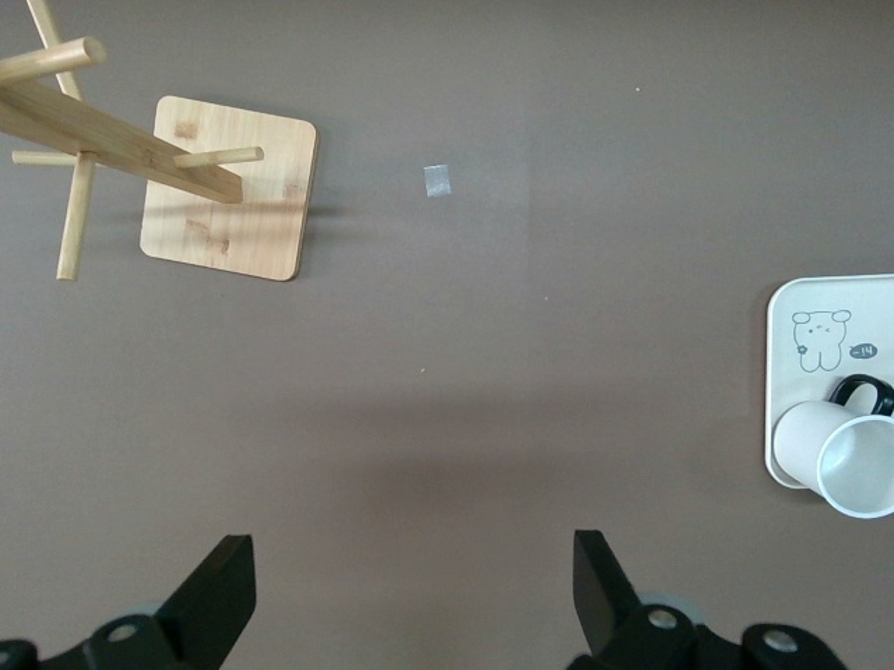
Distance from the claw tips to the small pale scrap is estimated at 44.1 centimetres.
